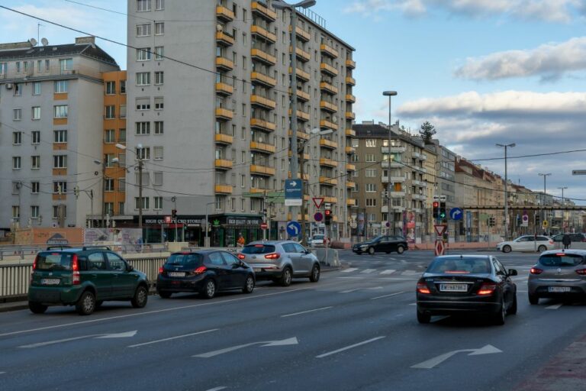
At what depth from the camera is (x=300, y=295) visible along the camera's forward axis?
82.3 feet

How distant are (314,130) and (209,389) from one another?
113 ft

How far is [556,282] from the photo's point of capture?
20.9 meters

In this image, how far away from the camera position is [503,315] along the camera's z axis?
16.1 metres

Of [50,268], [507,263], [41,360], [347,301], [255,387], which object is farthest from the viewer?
[507,263]

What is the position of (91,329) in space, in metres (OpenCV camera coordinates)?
(-4.07, 2.70, 16.05)

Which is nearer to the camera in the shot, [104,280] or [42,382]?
[42,382]

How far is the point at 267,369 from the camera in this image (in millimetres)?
10742

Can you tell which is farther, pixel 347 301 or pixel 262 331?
pixel 347 301

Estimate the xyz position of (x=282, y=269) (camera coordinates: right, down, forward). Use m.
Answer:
(-0.38, 2.75, 29.38)

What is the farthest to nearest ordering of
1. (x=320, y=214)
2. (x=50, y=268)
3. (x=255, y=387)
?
(x=320, y=214) → (x=50, y=268) → (x=255, y=387)

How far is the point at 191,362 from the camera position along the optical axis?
11367 mm

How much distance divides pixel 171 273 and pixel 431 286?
10.5 metres

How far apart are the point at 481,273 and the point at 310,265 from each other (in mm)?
15858

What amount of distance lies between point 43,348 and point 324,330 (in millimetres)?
5324

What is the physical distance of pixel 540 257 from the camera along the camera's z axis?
70.4 feet

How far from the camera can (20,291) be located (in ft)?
73.6

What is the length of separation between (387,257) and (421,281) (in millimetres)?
44321

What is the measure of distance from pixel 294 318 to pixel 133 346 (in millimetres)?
5370

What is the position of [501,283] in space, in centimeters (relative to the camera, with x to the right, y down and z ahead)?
(422, 178, 1609)

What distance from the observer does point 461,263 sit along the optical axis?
53.6 ft

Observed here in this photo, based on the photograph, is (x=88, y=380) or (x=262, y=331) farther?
(x=262, y=331)

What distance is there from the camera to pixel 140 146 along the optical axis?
57.8m
